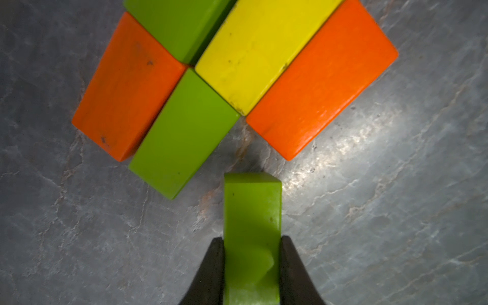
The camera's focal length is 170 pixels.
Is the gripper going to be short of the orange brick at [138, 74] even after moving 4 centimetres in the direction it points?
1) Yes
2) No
2) No

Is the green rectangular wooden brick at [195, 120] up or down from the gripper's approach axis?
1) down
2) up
2) up

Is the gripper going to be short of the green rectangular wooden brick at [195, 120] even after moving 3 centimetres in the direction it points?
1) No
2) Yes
1) No

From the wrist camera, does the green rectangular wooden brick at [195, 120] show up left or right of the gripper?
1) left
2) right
1) left

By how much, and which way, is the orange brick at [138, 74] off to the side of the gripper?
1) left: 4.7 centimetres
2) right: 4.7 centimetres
1) left: 4.7 centimetres

